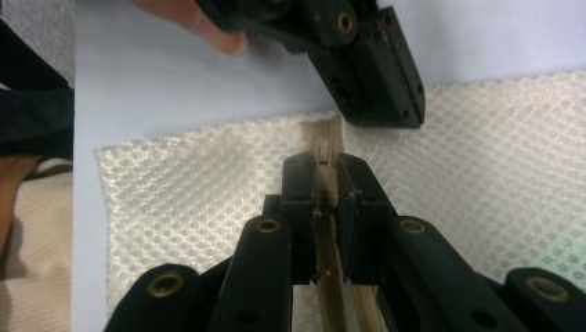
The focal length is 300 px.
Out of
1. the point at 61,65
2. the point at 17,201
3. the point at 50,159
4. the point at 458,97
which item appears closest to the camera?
the point at 458,97

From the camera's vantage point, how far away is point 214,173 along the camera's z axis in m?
0.116

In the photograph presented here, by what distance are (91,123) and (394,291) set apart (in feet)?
0.430

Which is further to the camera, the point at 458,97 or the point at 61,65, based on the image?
the point at 61,65

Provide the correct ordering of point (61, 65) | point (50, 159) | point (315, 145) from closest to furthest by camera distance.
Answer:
1. point (315, 145)
2. point (50, 159)
3. point (61, 65)

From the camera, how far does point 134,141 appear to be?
0.396ft

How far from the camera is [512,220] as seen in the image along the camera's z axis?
10.8 cm

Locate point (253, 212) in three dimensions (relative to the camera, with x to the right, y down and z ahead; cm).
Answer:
(-1.5, 1.7, 11.3)

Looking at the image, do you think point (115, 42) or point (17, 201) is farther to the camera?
point (17, 201)

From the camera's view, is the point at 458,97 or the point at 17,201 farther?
the point at 17,201

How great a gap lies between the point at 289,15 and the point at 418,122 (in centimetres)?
5.6

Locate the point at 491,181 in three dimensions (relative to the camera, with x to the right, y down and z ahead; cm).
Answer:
(7.5, 0.6, 11.2)

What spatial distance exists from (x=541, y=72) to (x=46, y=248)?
0.885 ft

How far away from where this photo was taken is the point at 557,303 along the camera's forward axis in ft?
0.168

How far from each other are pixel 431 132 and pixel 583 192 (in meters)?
0.055

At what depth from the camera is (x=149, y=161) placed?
0.117 m

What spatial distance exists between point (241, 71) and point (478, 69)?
0.100m

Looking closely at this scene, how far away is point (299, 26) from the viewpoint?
0.077m

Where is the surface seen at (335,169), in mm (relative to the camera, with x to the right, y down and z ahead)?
(14, 1, 97)

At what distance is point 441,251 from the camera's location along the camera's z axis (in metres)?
0.062

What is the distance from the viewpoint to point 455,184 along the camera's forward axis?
113mm

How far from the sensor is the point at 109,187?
0.116 m

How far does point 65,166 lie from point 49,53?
1.010 m
